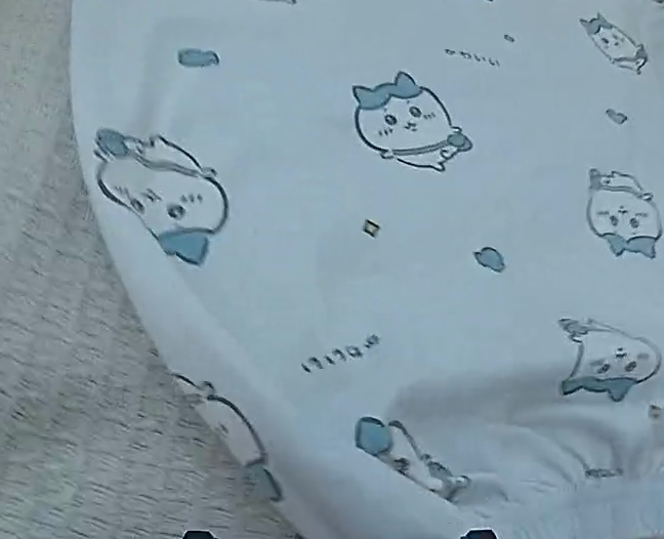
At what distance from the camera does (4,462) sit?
12.6cm

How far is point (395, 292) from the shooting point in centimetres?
17.7

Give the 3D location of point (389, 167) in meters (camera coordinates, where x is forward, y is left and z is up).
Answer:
(0.196, -0.018, 0.032)

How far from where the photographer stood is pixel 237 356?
14.8 cm

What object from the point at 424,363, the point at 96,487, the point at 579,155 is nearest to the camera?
the point at 96,487

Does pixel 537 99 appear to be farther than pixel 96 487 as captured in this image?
Yes

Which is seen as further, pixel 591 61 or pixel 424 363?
pixel 591 61

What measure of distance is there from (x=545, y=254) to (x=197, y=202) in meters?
0.113

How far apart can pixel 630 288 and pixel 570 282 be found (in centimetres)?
3.0

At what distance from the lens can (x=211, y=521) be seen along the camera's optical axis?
13.7 cm

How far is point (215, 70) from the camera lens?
0.624 feet

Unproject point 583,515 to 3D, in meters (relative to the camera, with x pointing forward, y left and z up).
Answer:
(0.167, -0.076, -0.071)

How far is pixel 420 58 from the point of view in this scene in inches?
8.81

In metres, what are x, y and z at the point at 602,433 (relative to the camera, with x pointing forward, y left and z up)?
(0.180, -0.085, -0.049)

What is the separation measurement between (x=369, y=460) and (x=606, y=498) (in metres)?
0.088

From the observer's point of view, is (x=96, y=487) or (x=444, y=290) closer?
(x=96, y=487)

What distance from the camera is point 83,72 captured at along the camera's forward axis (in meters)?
0.174

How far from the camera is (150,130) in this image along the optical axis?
17.4cm

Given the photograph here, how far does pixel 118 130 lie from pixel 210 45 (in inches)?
1.79

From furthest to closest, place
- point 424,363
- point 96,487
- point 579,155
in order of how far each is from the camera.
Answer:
point 579,155
point 424,363
point 96,487

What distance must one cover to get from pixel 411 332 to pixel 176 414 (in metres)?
0.067

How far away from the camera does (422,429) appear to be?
162mm

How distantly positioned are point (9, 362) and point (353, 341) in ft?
0.287
